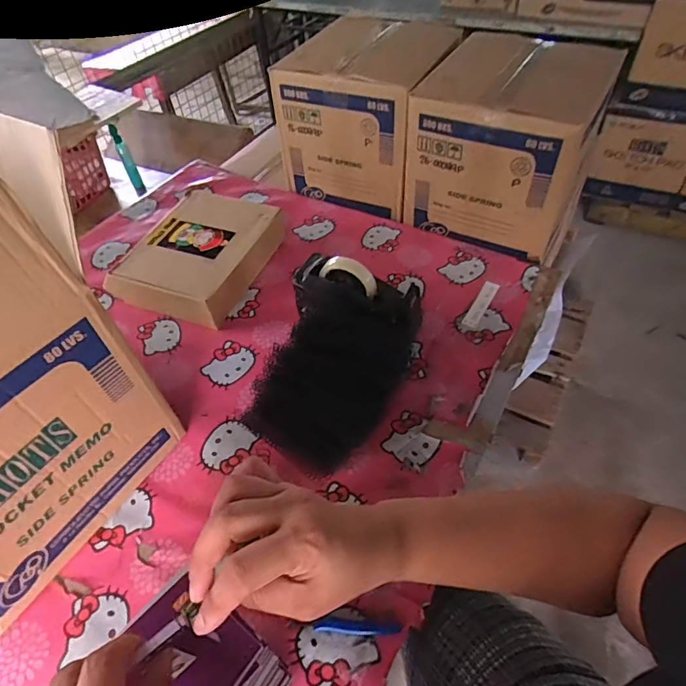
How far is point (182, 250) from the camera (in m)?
0.828
